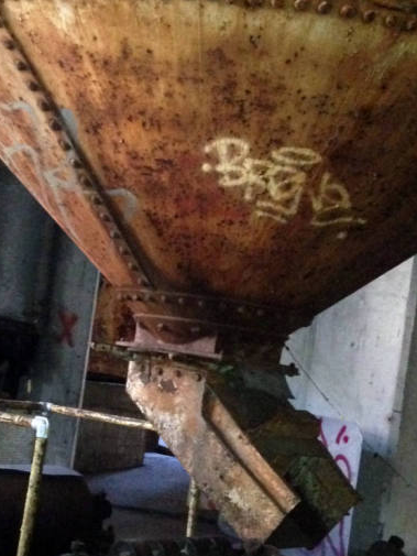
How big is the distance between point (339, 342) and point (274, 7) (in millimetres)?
7450

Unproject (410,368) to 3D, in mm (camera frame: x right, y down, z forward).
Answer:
(2037, 917, 9356)

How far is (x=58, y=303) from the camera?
10.1 metres

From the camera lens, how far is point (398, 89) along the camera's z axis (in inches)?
105

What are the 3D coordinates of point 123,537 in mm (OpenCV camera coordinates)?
(-786, 2420, 8361)

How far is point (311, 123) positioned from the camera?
8.95 feet

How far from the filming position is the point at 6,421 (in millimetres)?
4927

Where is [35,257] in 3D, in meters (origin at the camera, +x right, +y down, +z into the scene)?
(-1.91, -0.23, 10.04)

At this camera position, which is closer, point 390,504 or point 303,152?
point 303,152

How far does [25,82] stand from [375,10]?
3.65 feet

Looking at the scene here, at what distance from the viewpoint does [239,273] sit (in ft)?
10.2

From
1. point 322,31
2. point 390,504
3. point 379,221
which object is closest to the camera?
point 322,31

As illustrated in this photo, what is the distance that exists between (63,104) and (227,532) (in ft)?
23.7

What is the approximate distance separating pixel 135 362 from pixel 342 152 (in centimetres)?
115

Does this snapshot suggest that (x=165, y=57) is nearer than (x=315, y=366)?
Yes

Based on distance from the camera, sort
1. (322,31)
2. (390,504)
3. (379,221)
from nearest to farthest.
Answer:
(322,31) → (379,221) → (390,504)

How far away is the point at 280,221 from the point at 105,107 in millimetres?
659

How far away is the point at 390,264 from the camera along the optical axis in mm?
3521

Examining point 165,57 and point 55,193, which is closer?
point 165,57

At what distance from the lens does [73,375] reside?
392 inches

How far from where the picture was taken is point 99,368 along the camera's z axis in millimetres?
14636

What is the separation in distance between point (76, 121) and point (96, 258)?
25.6 inches

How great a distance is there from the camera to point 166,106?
2760mm
